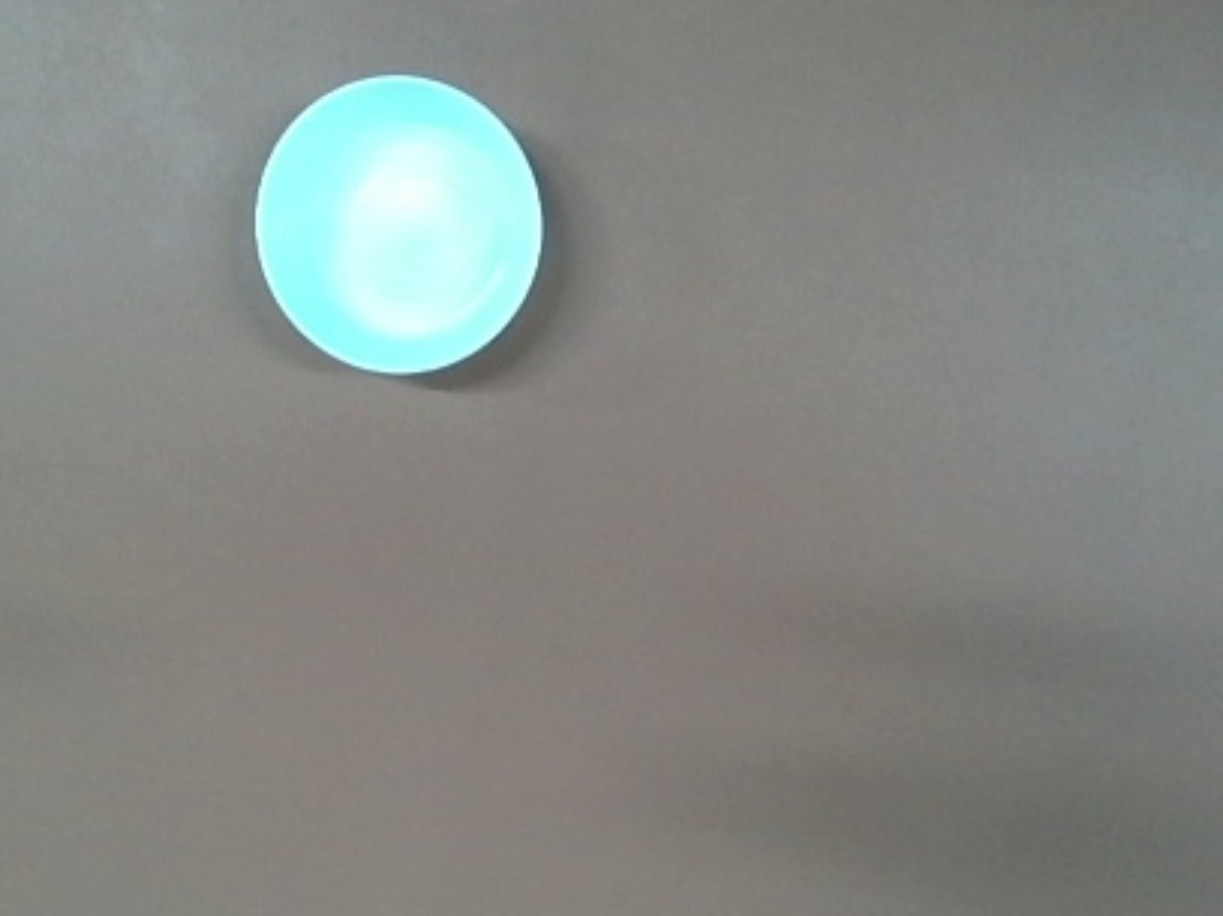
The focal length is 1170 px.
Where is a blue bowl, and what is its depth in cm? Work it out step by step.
Location: (398, 208)
Edge pixels: (295, 121), (504, 329)
Apparent size = sqrt((504 - 295)^2 + (329 - 121)^2) = 295 px
Physical size ≈ 12.2 cm
Depth = focal length * physical size / apparent size = 1170 * 12.2 / 295 = 48.4 cm
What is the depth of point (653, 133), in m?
0.507
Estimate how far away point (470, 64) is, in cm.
50.6
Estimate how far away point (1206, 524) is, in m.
0.526
